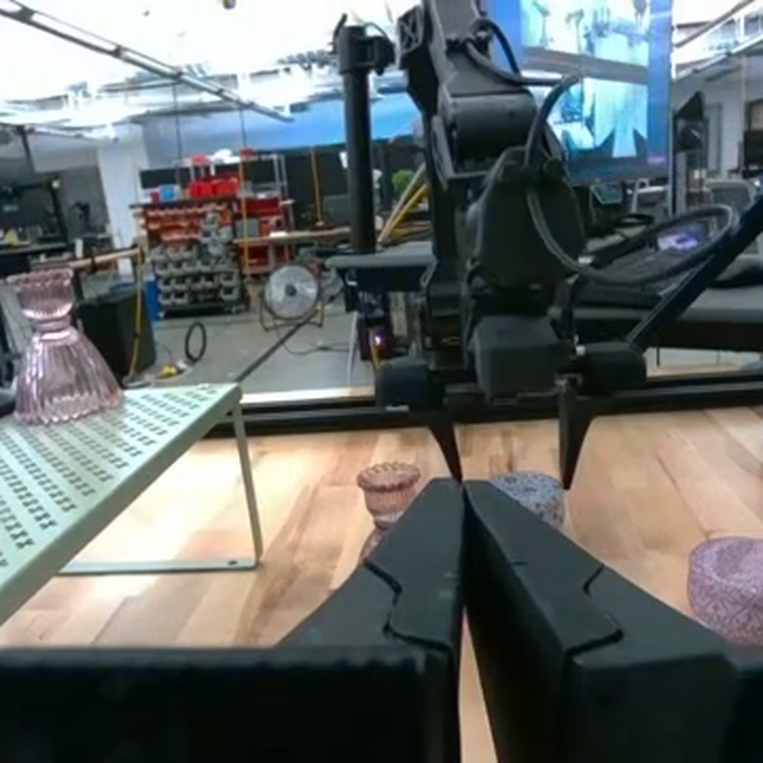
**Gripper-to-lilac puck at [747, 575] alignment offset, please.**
right: 18cm / down: 17cm

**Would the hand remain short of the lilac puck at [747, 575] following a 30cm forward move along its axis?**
no

